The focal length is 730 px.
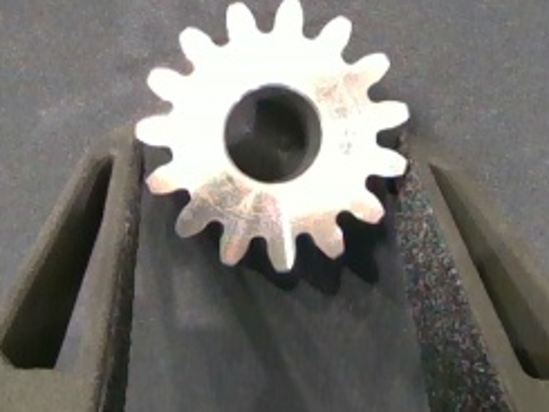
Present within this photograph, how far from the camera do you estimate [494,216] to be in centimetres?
10.5

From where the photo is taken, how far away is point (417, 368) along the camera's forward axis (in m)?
0.145

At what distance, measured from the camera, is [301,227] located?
11.6cm

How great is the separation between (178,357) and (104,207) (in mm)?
45

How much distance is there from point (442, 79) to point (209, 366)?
71 mm

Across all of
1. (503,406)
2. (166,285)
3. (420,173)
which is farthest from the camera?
(166,285)

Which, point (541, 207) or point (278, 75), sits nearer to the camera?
point (278, 75)

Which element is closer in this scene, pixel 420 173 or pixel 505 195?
pixel 420 173

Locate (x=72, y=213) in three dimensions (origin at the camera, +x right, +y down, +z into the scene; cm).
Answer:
(-2.8, 0.1, 9.8)

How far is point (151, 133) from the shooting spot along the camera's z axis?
0.117 meters

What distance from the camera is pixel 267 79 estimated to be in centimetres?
11.7

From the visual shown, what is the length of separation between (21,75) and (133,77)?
2.1 cm

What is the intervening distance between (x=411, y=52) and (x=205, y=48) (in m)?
0.043

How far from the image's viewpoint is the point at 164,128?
0.117m

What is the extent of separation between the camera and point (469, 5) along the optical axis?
141mm

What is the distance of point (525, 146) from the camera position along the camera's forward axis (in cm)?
14.4

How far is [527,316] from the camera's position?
0.092 meters

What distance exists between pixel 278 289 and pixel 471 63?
0.186 feet

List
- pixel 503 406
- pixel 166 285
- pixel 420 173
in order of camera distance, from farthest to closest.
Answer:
pixel 166 285
pixel 420 173
pixel 503 406

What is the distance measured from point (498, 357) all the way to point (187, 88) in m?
0.062

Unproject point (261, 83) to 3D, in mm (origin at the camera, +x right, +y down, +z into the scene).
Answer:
(-2, -20, 117)

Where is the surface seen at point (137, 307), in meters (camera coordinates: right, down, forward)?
(-0.026, 0.019, 0.138)
